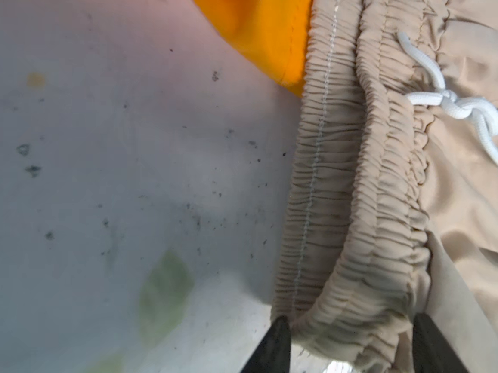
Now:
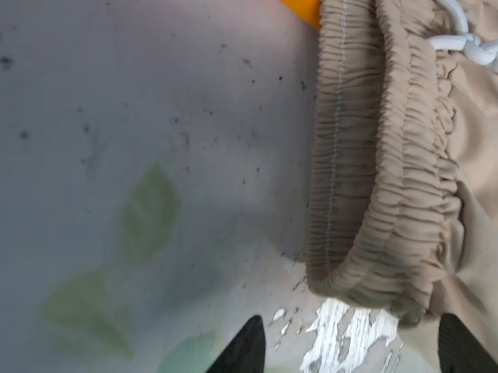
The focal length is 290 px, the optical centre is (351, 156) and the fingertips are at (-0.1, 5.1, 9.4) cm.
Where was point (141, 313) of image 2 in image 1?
out of view
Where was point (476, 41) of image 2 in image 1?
[452, 97]
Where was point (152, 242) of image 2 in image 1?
[166, 322]
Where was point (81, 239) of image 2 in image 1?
[101, 326]
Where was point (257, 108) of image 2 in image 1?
[263, 185]
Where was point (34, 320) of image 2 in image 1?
out of view
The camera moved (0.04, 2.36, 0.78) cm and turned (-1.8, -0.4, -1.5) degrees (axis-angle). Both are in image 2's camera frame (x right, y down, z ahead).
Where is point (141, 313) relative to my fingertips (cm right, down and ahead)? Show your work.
Match in image 1: out of view, so can't triangulate
Estimated depth ≈ 9.7 cm
Right of the camera ≈ -7.0 cm
Down from the camera ≈ 4.9 cm
Offset = (right, down, depth) - fingertips = (-7.0, 4.9, 9.7) - (-0.1, 5.1, 9.4) = (-6.9, -0.2, 0.3) cm
Would the fingertips close on that exact spot? no
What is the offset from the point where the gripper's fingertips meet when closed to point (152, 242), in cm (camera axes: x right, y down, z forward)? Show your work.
Match in image 1: (166, 322)
Lens distortion: small, but non-square pixels can throw off triangulation
Estimated depth ≈ 9.8 cm
Right of the camera ≈ -6.7 cm
Down from the camera ≈ 2.7 cm
Offset = (right, down, depth) - fingertips = (-6.7, 2.7, 9.8) - (-0.1, 5.1, 9.4) = (-6.6, -2.4, 0.4) cm
Would the fingertips close on that exact spot? no
